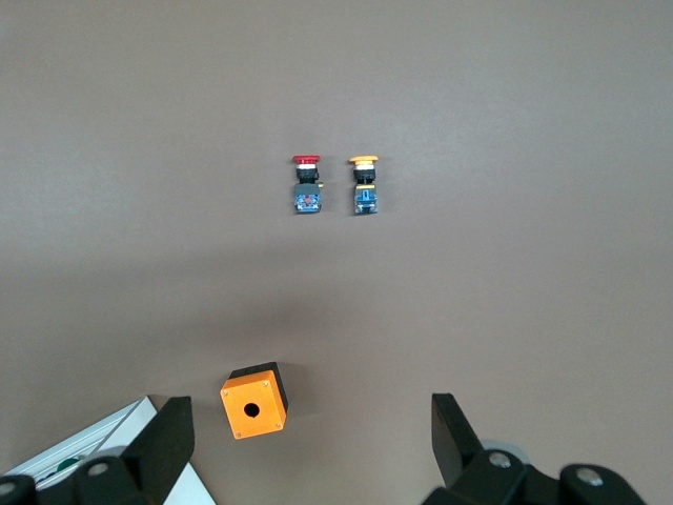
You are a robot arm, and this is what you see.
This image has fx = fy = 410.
The orange box at <253, 394> width?
1: 0.085 meters 2: 0.040 meters
Answer: 1: 0.085 meters
Report the depth value at the orange box at <253, 394>.
1: 0.565 meters 2: 1.086 meters
Answer: 1: 0.565 meters
